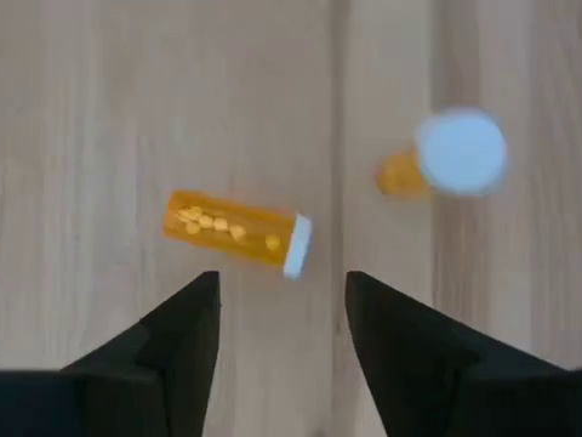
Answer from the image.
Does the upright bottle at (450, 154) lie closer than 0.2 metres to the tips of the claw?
Yep
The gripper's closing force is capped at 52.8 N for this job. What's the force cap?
The closing force is capped at 52.8 N.
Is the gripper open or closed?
Open, holding nothing
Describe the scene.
Two orange pill bottles with pale caps are on a light wood-grain surface. One lies on its side with round pills visible inside, and the other stands upright to its right. Two dark gripper fingers reach in from the bottom of the view.
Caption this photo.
Two amber pill bottles with pale caps sit on a light wood surface below a dark gripper.
